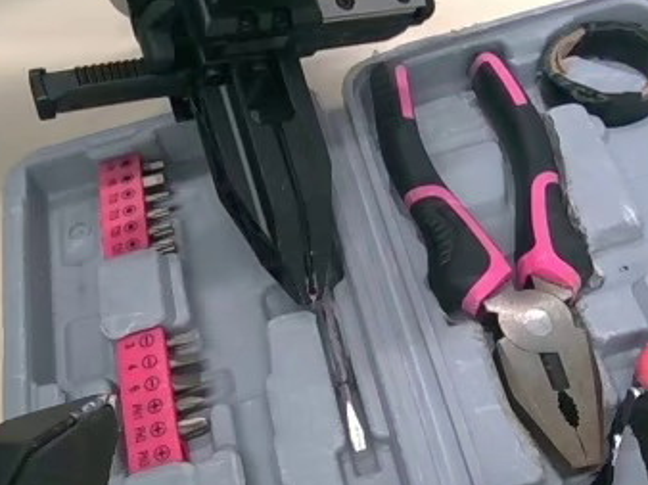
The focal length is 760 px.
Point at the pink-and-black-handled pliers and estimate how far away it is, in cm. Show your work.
Location: (524, 300)
Edge pixels: (430, 285), (580, 234)
Size in the image = √((580 − 430)² + (285 − 234)²) = 158 px
True size ≈ 4.8 cm
Depth = focal length × true size ÷ size in the image = 760 × 4.8 ÷ 158 = 23.1 cm
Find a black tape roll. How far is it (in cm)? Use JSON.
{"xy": [610, 41], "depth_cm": 26.5}
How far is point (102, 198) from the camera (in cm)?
26.3
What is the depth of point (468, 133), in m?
0.261
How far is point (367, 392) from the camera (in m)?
0.217
